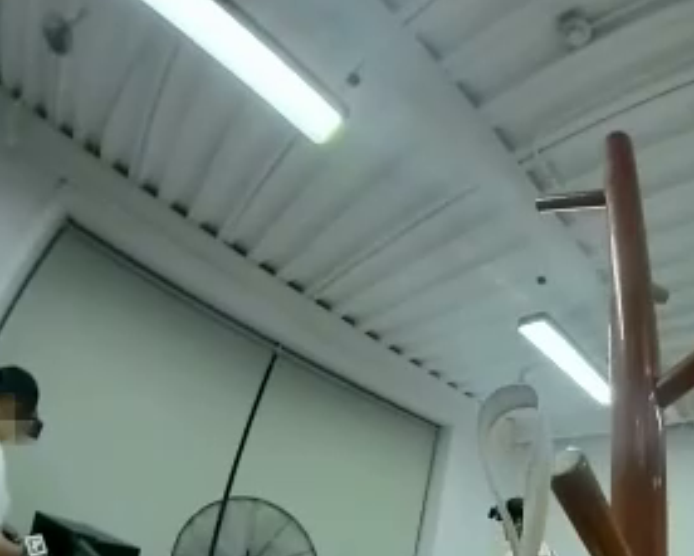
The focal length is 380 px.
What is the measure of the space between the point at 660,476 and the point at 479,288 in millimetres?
3147

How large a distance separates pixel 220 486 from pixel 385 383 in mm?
2073

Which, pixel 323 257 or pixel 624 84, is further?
pixel 323 257

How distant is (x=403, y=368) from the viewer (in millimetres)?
4533

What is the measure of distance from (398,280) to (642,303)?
328.8cm

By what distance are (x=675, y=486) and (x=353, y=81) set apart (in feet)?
16.657

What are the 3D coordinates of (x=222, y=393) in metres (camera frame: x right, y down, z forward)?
(-1.301, 1.097, 3.973)

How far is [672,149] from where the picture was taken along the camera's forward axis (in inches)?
65.21

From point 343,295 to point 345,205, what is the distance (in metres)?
1.182

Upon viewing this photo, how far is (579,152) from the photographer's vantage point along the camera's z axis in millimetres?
1972

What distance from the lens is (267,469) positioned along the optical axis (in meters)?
3.851

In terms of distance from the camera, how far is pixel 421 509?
433.6 cm

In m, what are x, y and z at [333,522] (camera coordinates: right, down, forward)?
(-0.342, 2.652, 3.885)

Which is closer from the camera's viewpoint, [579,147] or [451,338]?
[579,147]

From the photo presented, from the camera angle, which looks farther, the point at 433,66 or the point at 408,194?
the point at 408,194

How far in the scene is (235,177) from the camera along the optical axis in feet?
10.702

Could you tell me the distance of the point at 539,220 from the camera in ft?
7.302

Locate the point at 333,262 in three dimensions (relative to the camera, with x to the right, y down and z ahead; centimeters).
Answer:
(-12.5, -13.6, 368.1)

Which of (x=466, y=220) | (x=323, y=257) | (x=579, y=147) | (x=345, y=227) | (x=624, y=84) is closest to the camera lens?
(x=624, y=84)

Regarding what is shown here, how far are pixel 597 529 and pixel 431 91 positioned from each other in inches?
86.62

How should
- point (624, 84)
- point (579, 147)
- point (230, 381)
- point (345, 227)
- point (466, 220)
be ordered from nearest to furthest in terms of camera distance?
1. point (624, 84)
2. point (579, 147)
3. point (466, 220)
4. point (345, 227)
5. point (230, 381)

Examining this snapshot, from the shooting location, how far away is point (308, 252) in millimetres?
3708

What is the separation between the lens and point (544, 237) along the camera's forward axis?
2237mm
